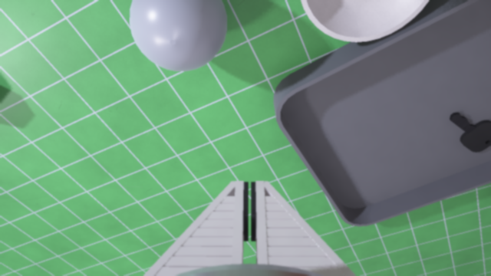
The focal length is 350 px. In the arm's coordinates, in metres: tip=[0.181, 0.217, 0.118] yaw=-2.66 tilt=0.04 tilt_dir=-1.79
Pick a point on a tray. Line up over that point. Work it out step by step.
Tray: at (394, 113)
Spot straight below the gripper: (244, 51)
Offset right in the picture ≈ 0.121 m
Offset up in the picture ≈ -0.053 m
Picture right, in the arm's axes = (cos(yaw), sin(yaw)) = (cos(-2.66), sin(-2.66)) = (-0.886, -0.463)
Picture up, in the arm's axes = (-sin(yaw), cos(yaw)) = (0.463, -0.886)
Move = offset right · picture right + offset up · picture up = 0.121 · (-0.886, -0.463) + (-0.053) · (0.463, -0.886) = (-0.132, -0.009) m
Goal = tip + move = (0.181, 0.217) + (-0.132, -0.009) = (0.049, 0.208) m
Length of the move = √((-0.132)² + (-0.009)²) = 0.132 m
Lined up to begin with (within 0.02 m)? 0.132 ≥ 0.02, so no
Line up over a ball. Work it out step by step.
Ball: at (179, 31)
Spot straight below the gripper: (244, 51)
Offset right in the picture ≈ -0.035 m
Offset up in the picture ≈ 0.037 m
Picture right, in the arm's axes = (cos(yaw), sin(yaw)) = (cos(-2.66), sin(-2.66)) = (-0.886, -0.463)
Picture up, in the arm's axes = (-sin(yaw), cos(yaw)) = (0.463, -0.886)
Move = offset right · picture right + offset up · picture up = -0.035 · (-0.886, -0.463) + 0.037 · (0.463, -0.886) = (0.048, -0.017) m
Goal = tip + move = (0.181, 0.217) + (0.048, -0.017) = (0.229, 0.200) m
Length of the move = √(0.048² + (-0.017)²) = 0.051 m
Lined up to begin with (within 0.02 m)? 0.051 ≥ 0.02, so no
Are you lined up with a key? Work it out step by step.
Key: at (472, 133)
Spot straight below the gripper: (244, 51)
Offset right in the picture ≈ 0.190 m
Offset up in the picture ≈ -0.072 m
Picture right, in the arm's axes = (cos(yaw), sin(yaw)) = (cos(-2.66), sin(-2.66)) = (-0.886, -0.463)
Picture up, in the arm's axes = (-sin(yaw), cos(yaw)) = (0.463, -0.886)
Move = offset right · picture right + offset up · picture up = 0.190 · (-0.886, -0.463) + (-0.072) · (0.463, -0.886) = (-0.202, -0.024) m
Goal = tip + move = (0.181, 0.217) + (-0.202, -0.024) = (-0.021, 0.193) m
Length of the move = √((-0.202)² + (-0.024)²) = 0.203 m
Lined up (within 0.02 m)? 0.203 ≥ 0.02, so no
